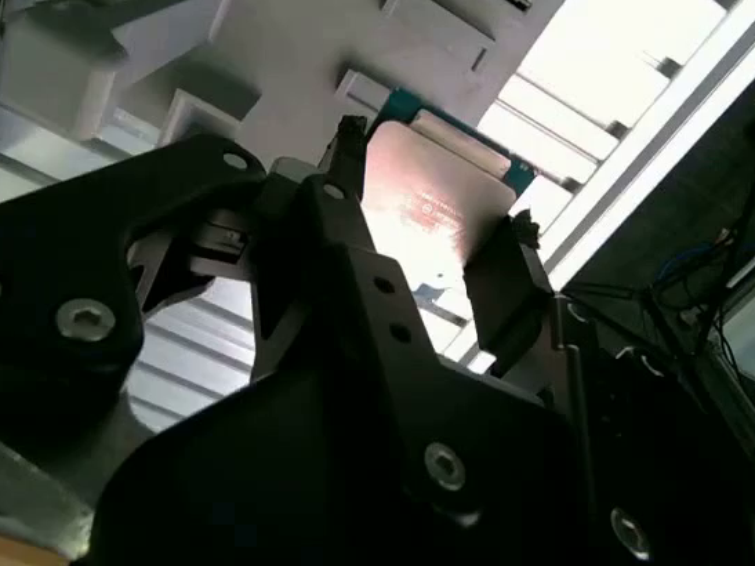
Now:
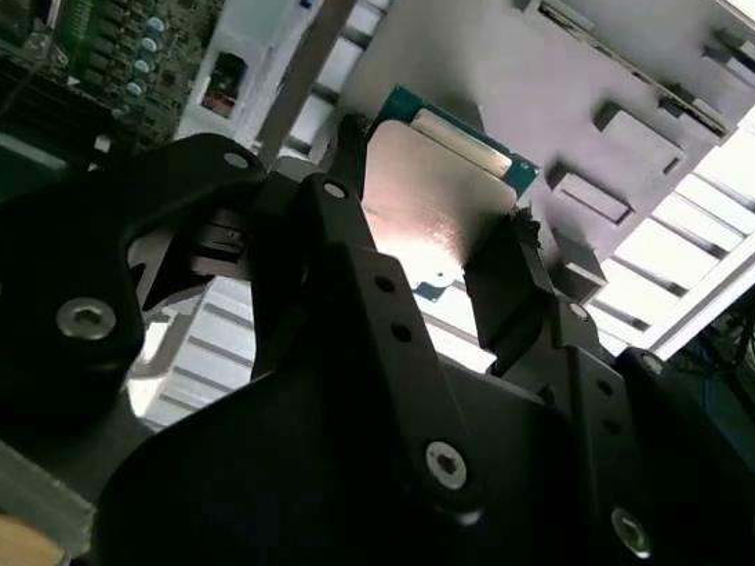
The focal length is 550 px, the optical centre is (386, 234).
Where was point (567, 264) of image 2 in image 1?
hidden
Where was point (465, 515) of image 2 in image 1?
on the gripper
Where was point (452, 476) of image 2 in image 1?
on the gripper
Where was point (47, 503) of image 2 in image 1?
on the gripper
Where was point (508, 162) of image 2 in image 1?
moved
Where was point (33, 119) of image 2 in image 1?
out of view
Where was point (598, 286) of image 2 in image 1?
hidden
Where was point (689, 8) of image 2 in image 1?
out of view
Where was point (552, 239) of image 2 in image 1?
hidden
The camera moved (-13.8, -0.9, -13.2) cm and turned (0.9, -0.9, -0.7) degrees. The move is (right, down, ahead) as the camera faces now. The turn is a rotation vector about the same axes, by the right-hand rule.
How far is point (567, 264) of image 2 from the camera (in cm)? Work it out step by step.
Match in image 1: hidden, so can't triangulate
Depth ≈ 34.6 cm
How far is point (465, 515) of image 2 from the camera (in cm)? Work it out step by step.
Match in image 1: it moves with the camera, so can't triangulate
Depth ≈ 5.7 cm
